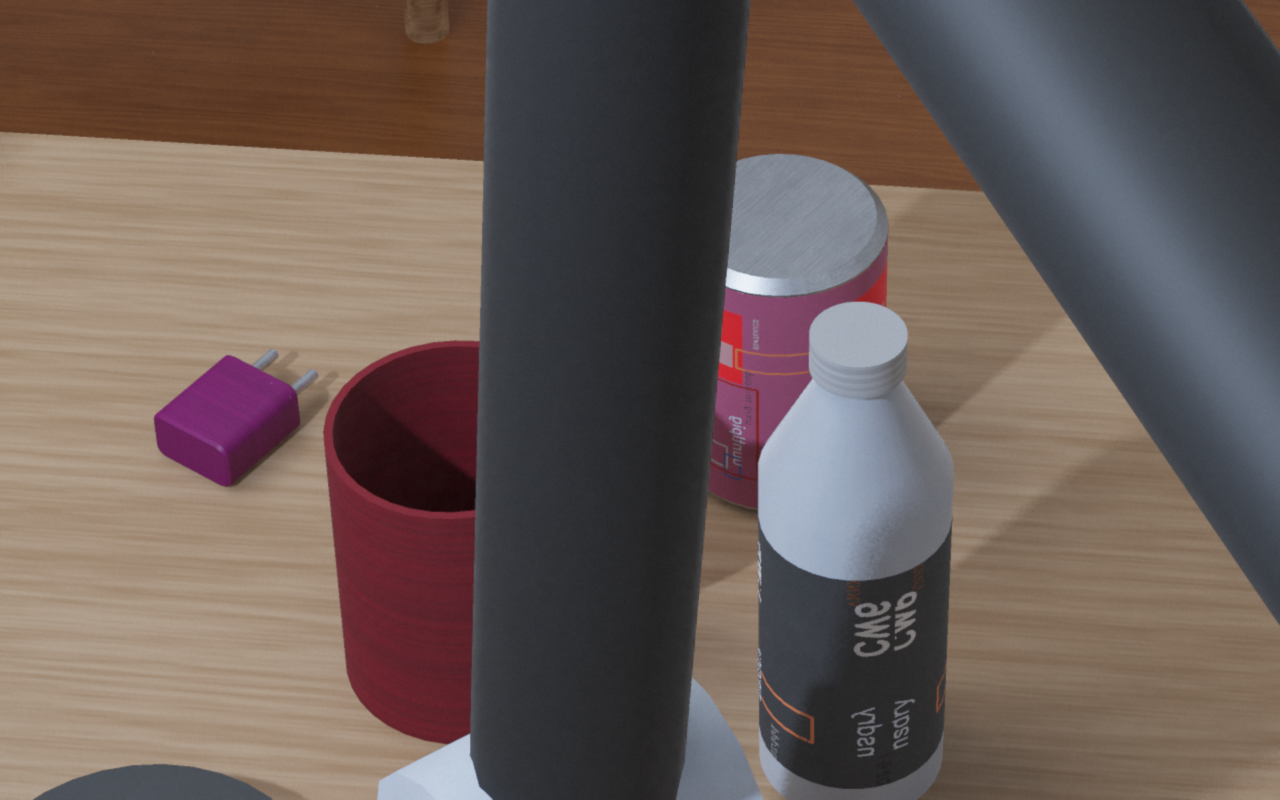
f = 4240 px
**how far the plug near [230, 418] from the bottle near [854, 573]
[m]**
0.29 m.

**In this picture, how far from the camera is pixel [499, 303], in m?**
1.05 m.

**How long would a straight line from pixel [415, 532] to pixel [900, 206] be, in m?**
0.34 m.

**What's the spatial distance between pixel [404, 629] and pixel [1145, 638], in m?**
0.26 m.

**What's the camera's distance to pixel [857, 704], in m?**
1.36 m.

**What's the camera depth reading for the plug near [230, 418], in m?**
1.51 m.

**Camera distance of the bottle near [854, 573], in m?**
1.32 m.

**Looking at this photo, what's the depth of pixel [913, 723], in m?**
1.37 m.

